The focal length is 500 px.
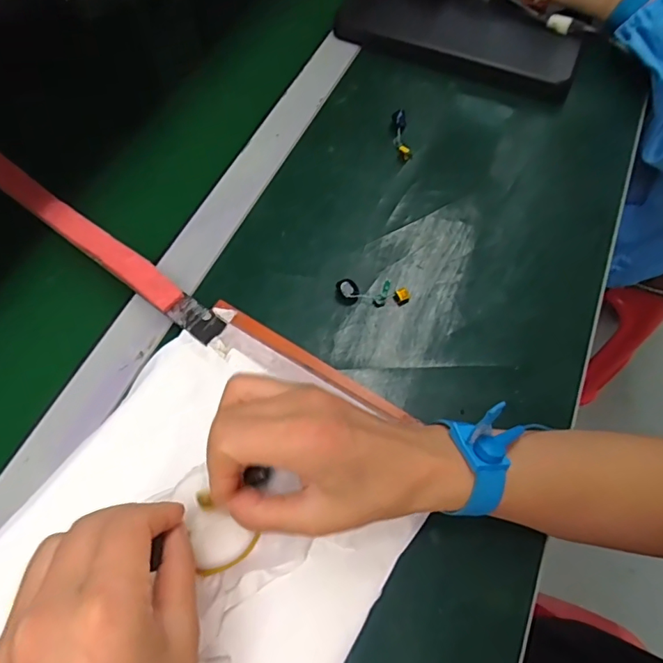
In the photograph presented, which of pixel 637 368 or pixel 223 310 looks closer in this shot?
pixel 223 310

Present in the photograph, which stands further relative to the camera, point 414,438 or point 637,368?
point 637,368

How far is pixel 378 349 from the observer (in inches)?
14.87

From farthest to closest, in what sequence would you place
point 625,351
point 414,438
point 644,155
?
1. point 625,351
2. point 644,155
3. point 414,438

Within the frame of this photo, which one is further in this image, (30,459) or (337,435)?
(30,459)

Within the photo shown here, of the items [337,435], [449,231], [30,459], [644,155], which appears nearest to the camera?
[337,435]

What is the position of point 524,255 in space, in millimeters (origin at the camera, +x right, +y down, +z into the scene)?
(161, -64, 418)

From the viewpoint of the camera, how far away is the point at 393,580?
30.3cm

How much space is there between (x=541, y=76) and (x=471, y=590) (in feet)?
1.546

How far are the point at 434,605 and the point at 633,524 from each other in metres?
0.128

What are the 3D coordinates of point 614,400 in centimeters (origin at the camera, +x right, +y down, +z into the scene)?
(64.3, 15.6, 113.8)

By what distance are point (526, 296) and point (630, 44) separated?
31.0 centimetres

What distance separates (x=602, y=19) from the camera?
0.527 metres

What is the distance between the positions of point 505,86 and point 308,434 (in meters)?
0.442

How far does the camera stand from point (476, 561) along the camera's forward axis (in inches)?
12.28

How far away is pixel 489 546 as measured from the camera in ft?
1.034

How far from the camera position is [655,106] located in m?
0.498

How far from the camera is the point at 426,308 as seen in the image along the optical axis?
394 mm

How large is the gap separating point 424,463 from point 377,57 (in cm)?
44.6

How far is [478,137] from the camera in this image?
47.9cm

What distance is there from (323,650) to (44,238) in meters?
0.377

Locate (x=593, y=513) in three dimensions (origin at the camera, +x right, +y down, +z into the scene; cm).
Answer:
(15.7, 10.9, 30.0)

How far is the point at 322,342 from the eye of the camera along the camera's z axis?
1.246 ft
